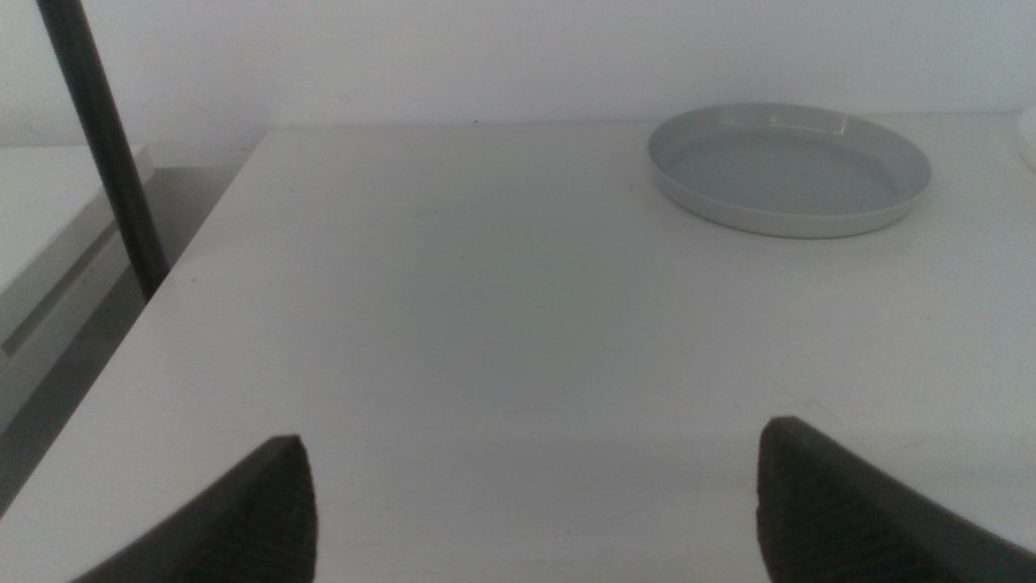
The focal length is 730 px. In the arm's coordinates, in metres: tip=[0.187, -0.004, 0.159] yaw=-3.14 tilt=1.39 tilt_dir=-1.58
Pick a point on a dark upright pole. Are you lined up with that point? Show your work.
Dark upright pole: at (104, 146)
Going straight down, the gripper lands: below the picture
Gap right in the picture ≈ -0.223 m
Gap up in the picture ≈ 0.296 m
Picture right, in the arm's axes = (cos(yaw), sin(yaw)) = (cos(-3.14), sin(-3.14)) = (-1.000, -0.002)
Picture up, in the arm's axes = (-sin(yaw), cos(yaw)) = (0.002, -1.000)
Move = gap right × picture right + gap up × picture up = -0.223 × (-1.000, -0.002) + 0.296 × (0.002, -1.000) = (0.224, -0.296) m
New position = tip + move = (0.187, -0.004) + (0.224, -0.296) = (0.411, -0.300) m
Distance to move = √(0.224² + (-0.296)²) = 0.371 m
Lined up (within 0.02 m)? 0.371 ≥ 0.02, so no
